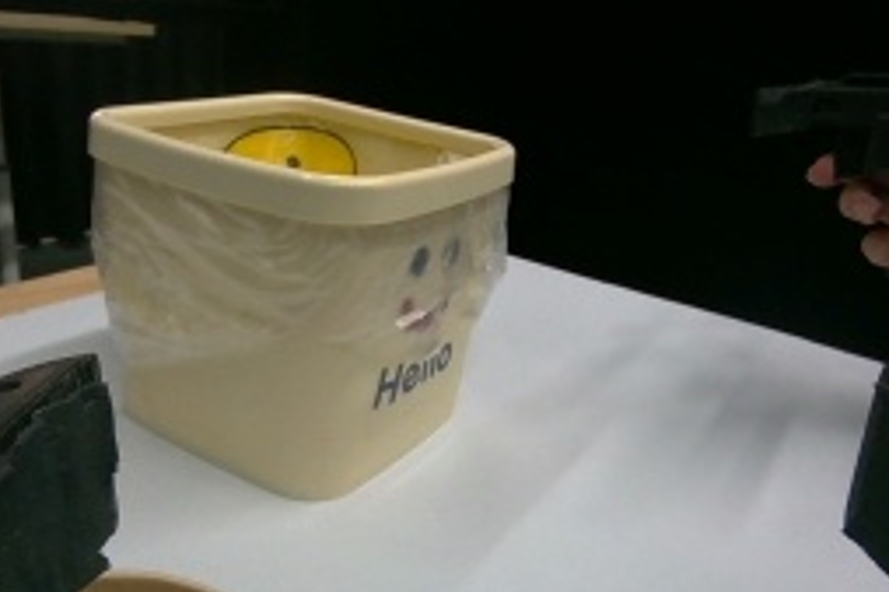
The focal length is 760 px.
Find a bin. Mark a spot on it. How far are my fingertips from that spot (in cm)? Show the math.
Where the fingertips would meet: pixel (478, 404), depth ≈ 11.2 cm
Bin: pixel (299, 229), depth ≈ 28.5 cm
Ahead = object depth - fingertip depth = 28.5 - 11.2 = 17.3 cm
Right of the fingertips ≈ -5.1 cm
Down from the fingertips ≈ -5.5 cm
Distance = √(ahead² + right² + down²) = √(17.3² + (-5.1)² + (-5.5)²) = 18.9 cm
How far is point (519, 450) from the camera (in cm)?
40.4
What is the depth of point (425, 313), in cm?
34.8
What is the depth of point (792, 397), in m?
0.515
